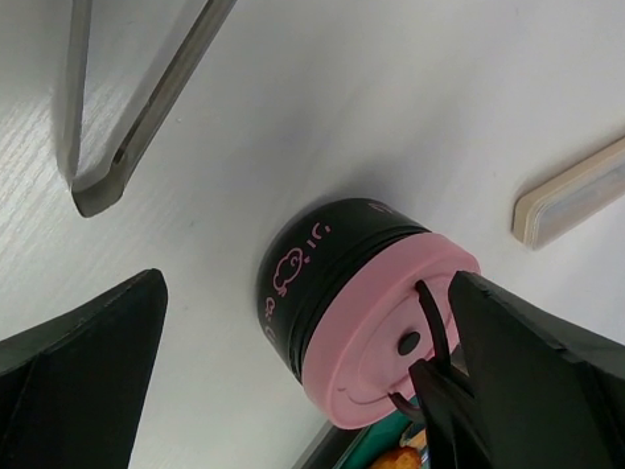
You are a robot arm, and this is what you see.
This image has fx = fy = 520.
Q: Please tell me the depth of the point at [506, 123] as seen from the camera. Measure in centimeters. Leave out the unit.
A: 37.6
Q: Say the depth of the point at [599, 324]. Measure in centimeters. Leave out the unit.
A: 68.2
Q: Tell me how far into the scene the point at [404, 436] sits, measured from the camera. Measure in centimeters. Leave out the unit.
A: 48.3
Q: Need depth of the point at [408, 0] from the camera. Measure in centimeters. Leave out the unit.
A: 27.9
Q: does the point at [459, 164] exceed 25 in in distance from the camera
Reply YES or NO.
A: NO
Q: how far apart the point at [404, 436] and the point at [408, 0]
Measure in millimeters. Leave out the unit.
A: 379
